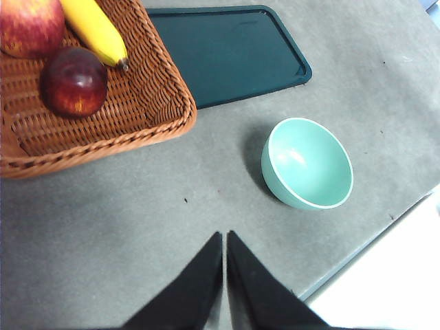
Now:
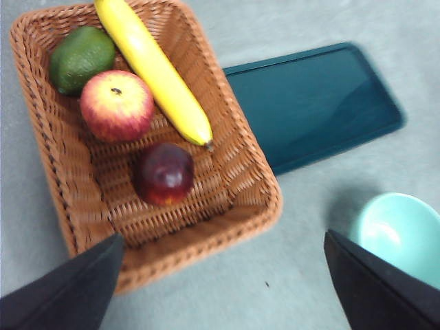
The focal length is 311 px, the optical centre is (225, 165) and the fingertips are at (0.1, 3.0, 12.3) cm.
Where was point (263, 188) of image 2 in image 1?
[178, 100]
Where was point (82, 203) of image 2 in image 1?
out of view
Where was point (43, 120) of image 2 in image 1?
out of view
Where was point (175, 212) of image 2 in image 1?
[88, 128]
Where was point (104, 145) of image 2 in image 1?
[10, 59]
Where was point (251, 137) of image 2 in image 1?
[167, 55]
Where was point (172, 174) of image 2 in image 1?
[81, 74]
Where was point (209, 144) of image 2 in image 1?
[124, 62]
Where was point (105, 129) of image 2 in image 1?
[8, 29]
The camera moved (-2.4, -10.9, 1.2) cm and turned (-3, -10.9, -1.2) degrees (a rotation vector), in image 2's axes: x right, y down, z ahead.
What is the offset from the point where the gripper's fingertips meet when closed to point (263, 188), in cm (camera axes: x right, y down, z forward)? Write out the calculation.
Match in image 1: (178, 100)
Lens distortion: small
Corrected for the turn = (178, 100) rotated by (3, 10.9, 1.2) degrees = (239, 83)
Disparity in y = 83 - 188 = -105 px
Pixels from centre = 83 - 165 = -82 px
Depth = (focal length * move down - pixels from centre * move ahead) / disparity = (311 * (-10.9) - (-82) * 1.2) / (-105) = (-3389.9 - (-98.4)) / (-105) = -3291.5 / (-105) = 31.3 cm
Right of the camera = (x - centre x) * depth / focal length = (263 - 225) * 31.3 / 311 = 3.8 cm
Down from the camera = (y - centre y) * depth / focal length = (188 - 165) * 31.3 / 311 = 2.3 cm
From the fingertips = (right, down, depth) - fingertips = (3.8, 2.3, 31.3) - (0.1, 3.0, 12.3) = (3.7, -0.7, 19.0) cm
If I closed now, would that point be between the fingertips? no
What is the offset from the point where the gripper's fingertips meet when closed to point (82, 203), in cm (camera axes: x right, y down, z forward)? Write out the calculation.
Match in image 1: out of view, so can't triangulate
Depth: about 28.1 cm
Right of the camera = (x - centre x) * depth / focal length = (82 - 225) * 28.1 / 311 = -12.9 cm
Down from the camera = (y - centre y) * depth / focal length = (203 - 165) * 28.1 / 311 = 3.4 cm
From the fingertips = (right, down, depth) - fingertips = (-12.9, 3.4, 28.1) - (0.1, 3.0, 12.3) = (-13.0, 0.4, 15.8) cm
If I closed now, would that point be between the fingertips? no
